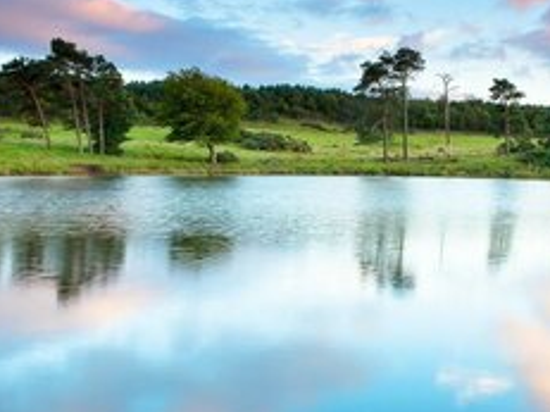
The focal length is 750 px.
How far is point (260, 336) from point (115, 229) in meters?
16.9

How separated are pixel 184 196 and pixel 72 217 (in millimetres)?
14442

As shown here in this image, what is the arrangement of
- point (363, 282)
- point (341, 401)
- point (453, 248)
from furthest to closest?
point (453, 248) → point (363, 282) → point (341, 401)

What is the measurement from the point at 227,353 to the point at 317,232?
58.3 feet

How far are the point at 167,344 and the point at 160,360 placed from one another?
0.98m

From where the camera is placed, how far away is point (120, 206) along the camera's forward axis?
3958cm

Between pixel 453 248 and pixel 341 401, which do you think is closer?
pixel 341 401

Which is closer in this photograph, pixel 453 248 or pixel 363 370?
pixel 363 370

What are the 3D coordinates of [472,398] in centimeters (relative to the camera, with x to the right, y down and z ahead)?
(261, 257, 976)

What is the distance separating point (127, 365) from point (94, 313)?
3708mm

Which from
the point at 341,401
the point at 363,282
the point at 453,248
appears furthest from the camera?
the point at 453,248

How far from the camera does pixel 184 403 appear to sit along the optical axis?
9.52 m

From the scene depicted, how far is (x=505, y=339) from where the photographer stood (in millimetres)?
13210

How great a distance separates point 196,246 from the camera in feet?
81.0

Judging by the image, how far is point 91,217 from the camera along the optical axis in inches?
1309

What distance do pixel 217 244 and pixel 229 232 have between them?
3.60 metres

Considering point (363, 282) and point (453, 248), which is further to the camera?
point (453, 248)

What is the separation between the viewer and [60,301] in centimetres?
1578

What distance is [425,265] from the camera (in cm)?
2173

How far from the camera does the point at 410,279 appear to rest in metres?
19.3

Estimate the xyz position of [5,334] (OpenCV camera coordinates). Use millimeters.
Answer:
(-4708, 2268, 12886)

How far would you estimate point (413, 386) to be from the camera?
1025 cm

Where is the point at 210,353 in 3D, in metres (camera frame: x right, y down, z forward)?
(-1.06, 2.42, 12.02)
